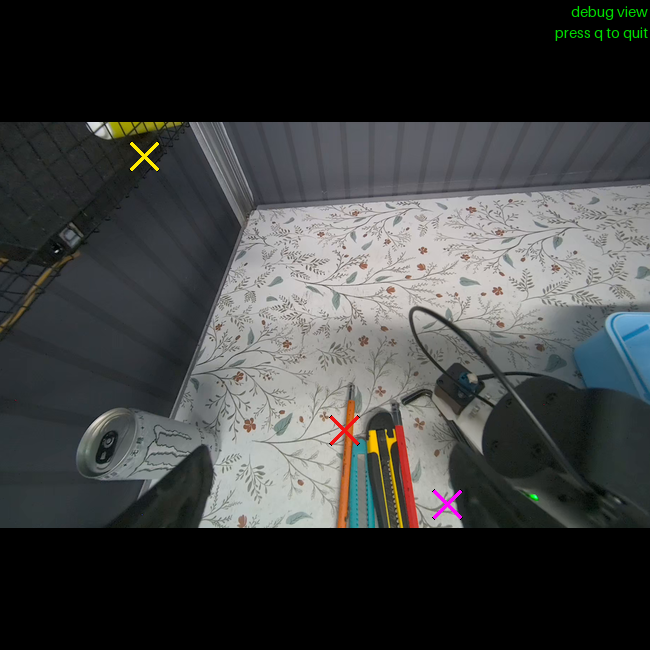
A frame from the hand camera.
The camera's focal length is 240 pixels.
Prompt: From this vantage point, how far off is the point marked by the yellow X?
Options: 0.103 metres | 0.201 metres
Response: 0.201 metres

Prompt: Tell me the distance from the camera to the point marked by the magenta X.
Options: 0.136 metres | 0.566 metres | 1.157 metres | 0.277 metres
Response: 0.277 metres

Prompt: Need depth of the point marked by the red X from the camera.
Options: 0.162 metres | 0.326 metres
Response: 0.326 metres

